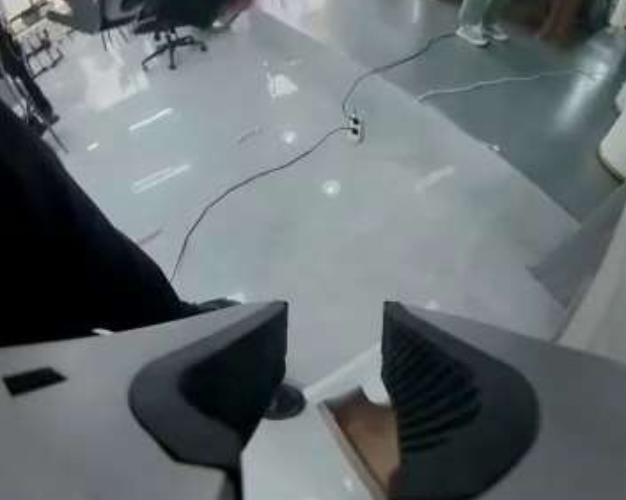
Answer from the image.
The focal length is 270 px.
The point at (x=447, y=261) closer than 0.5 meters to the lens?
Nope
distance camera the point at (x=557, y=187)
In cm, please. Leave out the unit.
77.5
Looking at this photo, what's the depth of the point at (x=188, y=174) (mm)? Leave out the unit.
1577
